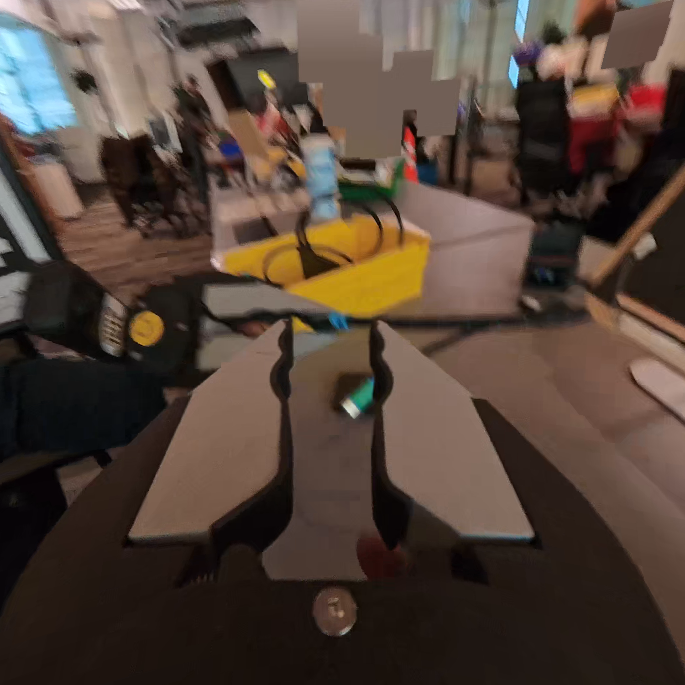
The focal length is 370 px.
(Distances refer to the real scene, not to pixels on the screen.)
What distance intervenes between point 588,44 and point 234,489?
580.8 cm

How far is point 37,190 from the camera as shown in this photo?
13.759ft

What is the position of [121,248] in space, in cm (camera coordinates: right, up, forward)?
(-231.3, 96.9, 382.2)

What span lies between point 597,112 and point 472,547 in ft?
11.24

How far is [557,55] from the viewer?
3012 mm

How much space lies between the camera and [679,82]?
1.70m

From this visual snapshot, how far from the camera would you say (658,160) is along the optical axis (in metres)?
1.92

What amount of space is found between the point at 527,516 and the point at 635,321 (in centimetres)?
38.6

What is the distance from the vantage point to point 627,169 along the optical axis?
252.2 cm

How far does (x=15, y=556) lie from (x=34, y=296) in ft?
0.94

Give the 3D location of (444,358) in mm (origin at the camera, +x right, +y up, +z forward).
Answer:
(137, -23, 501)

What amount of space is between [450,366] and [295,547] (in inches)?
11.49

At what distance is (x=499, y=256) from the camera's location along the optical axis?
0.77m

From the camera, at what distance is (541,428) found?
1.256ft

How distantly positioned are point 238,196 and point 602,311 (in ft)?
4.83

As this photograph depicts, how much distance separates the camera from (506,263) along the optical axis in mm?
735

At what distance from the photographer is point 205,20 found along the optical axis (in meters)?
1.38

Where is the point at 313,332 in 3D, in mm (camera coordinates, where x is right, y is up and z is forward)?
(-20, 6, 255)
